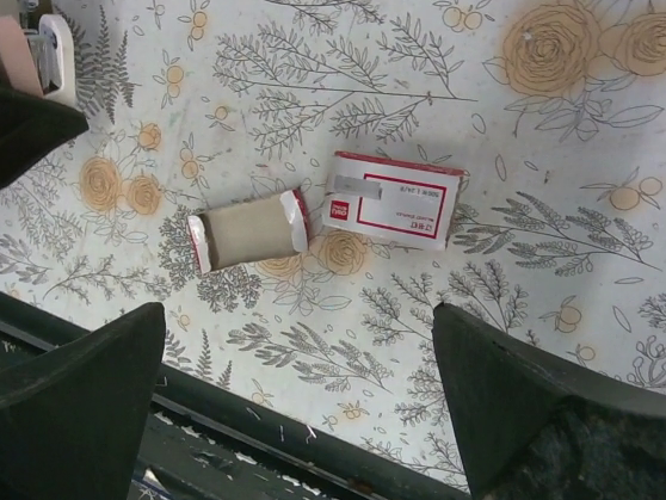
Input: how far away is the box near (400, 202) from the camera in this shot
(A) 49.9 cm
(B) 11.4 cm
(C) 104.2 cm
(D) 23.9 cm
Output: D
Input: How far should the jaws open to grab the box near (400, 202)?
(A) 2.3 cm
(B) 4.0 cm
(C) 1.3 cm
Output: B
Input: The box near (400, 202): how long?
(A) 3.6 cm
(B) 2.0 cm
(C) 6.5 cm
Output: C
